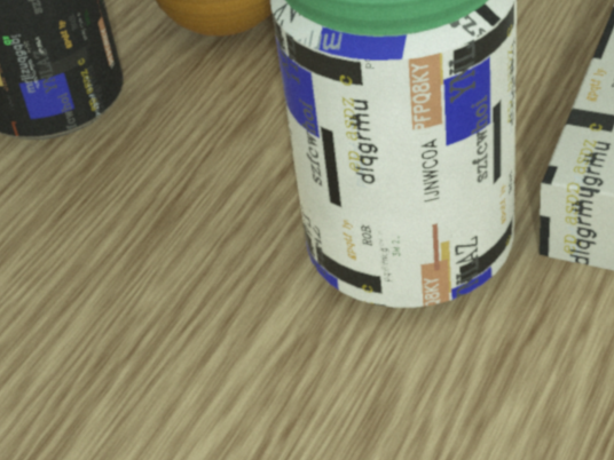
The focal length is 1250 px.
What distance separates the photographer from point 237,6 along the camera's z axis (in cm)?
55.0

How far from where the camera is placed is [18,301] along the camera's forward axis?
0.47m

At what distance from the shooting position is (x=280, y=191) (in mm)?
500

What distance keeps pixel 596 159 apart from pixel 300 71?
11.9cm

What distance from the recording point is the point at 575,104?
1.515ft

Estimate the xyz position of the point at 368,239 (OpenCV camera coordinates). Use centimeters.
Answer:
(2.1, 0.3, 42.0)

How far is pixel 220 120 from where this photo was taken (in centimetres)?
53.7

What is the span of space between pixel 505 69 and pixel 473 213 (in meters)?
0.05

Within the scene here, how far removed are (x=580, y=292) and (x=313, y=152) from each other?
11.2 cm

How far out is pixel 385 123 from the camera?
382 mm

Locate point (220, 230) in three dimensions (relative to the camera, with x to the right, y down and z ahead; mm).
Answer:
(-34, 0, 487)

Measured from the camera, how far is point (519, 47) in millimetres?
553

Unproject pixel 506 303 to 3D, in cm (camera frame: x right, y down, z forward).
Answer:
(7.1, 2.6, 44.4)

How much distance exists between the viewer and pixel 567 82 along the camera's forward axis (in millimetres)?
531

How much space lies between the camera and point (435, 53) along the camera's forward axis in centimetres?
36.6

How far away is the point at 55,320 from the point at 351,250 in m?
0.12
